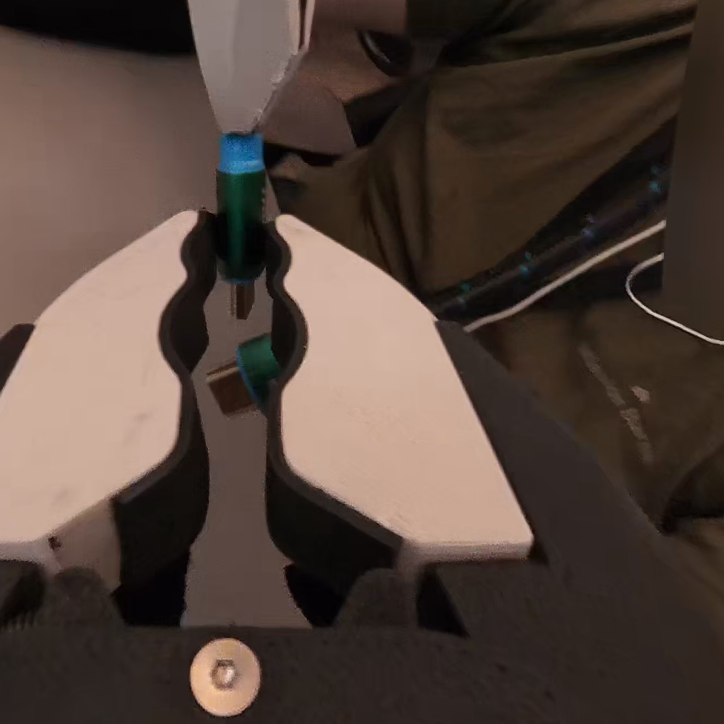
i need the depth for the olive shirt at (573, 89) 367 millimeters.
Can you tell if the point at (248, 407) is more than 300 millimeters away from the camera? Nope.
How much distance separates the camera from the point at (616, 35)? 348 millimeters.
